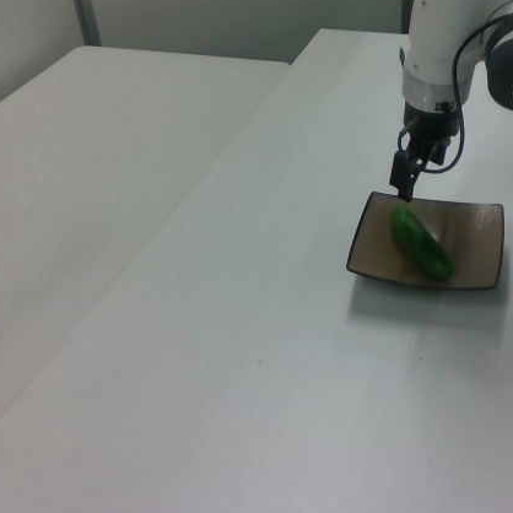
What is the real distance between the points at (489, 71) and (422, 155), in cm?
19.7
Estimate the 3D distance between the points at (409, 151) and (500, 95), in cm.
18.8
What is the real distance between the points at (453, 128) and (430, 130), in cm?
3.6
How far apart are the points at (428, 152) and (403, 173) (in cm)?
5.0
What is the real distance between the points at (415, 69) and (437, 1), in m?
0.10
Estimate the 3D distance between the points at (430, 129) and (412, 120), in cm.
2.6
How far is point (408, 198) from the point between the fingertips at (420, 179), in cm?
4.9
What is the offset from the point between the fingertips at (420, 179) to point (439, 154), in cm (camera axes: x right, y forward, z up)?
3.0, 0.3, 3.9
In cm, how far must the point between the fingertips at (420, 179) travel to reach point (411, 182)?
7.3
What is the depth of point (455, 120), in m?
1.00
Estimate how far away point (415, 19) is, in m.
0.89
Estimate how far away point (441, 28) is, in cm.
87.0
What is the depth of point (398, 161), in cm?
102.4
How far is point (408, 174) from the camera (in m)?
1.03
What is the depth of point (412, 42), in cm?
91.4
